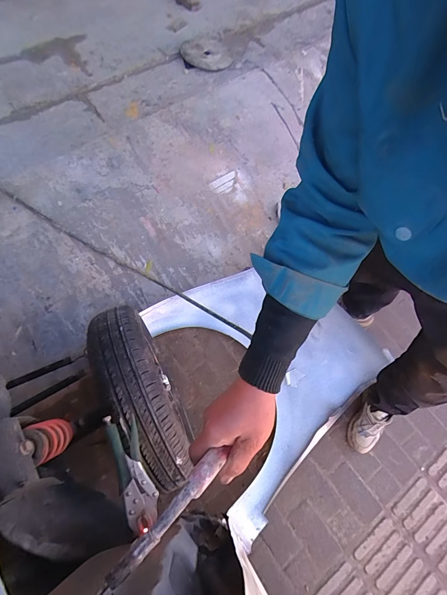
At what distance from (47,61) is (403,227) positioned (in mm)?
1837

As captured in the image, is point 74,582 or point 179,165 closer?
point 74,582

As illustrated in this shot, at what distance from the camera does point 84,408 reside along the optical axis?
3.826 ft

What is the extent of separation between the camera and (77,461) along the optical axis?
3.541 ft

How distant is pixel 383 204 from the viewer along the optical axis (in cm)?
28.9

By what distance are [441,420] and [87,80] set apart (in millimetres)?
2152

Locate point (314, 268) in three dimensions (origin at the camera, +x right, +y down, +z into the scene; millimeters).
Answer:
(112, -36, 384)

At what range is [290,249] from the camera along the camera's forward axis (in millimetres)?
393

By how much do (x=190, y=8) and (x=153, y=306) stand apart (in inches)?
64.93

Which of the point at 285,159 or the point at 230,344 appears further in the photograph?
the point at 285,159

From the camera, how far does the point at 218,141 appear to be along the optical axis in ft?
4.81

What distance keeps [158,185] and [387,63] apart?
4.209 feet

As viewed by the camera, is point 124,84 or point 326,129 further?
point 124,84

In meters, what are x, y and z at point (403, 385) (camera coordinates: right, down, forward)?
(0.488, 0.239, 0.844)

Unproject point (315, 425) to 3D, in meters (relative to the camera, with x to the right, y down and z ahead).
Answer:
(0.338, 0.471, 1.146)

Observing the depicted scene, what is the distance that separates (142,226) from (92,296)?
36.2cm

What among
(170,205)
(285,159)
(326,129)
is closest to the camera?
(326,129)

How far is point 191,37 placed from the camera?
1599 mm

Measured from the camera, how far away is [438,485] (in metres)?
1.13

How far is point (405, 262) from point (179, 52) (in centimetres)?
183.2

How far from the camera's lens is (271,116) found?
158.2cm

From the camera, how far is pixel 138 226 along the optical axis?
1329 millimetres

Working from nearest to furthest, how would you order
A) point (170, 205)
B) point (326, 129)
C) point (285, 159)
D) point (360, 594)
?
point (326, 129)
point (360, 594)
point (170, 205)
point (285, 159)
